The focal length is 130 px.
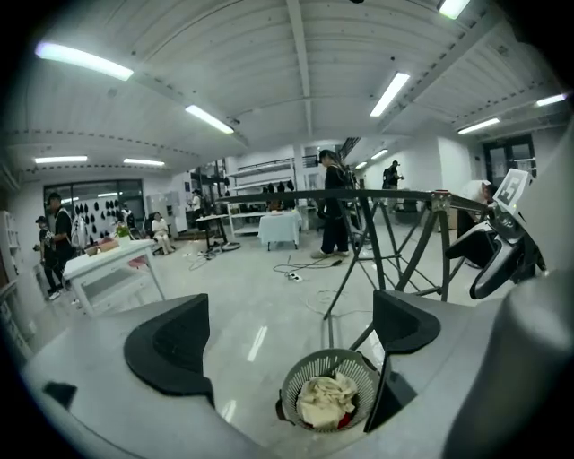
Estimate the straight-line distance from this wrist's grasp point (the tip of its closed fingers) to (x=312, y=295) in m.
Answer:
1.270

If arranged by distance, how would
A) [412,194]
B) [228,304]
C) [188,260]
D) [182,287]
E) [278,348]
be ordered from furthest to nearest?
[188,260], [182,287], [228,304], [278,348], [412,194]

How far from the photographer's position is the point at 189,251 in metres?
2.860

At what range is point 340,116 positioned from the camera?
102.81 inches

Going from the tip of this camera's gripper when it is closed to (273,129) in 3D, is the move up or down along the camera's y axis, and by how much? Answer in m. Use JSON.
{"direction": "up", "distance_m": 2.675}

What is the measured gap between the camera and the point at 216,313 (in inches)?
40.31

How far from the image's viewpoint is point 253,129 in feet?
9.674

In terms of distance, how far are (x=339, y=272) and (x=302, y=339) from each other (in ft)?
3.101

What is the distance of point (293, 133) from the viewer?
3.398m

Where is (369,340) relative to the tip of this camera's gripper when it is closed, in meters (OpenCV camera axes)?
(0.490, 0.671, 0.551)

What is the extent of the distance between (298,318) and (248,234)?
3454mm

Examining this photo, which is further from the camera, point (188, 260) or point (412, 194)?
point (188, 260)

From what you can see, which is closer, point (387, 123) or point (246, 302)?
point (246, 302)

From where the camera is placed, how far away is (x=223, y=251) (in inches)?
105.59

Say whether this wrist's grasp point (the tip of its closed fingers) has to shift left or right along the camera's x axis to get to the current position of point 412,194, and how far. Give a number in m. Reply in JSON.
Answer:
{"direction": "right", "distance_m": 0.289}

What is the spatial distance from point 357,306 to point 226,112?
3.663 metres

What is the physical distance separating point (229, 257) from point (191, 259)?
87.9 cm

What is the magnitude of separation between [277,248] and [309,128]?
3.008m

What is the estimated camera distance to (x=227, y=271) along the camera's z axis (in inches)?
72.12

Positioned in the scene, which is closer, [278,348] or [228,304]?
[278,348]

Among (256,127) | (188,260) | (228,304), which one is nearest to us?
(228,304)

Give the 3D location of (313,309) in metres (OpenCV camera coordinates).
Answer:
(0.179, 0.684, 1.037)

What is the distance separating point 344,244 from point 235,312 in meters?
1.657

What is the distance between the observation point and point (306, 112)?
226.6 cm

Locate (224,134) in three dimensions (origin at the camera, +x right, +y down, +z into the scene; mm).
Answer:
(-1740, -2426, 2888)

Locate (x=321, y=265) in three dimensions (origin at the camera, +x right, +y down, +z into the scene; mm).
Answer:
(397, 503, 1776)

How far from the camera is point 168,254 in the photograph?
274.0 centimetres
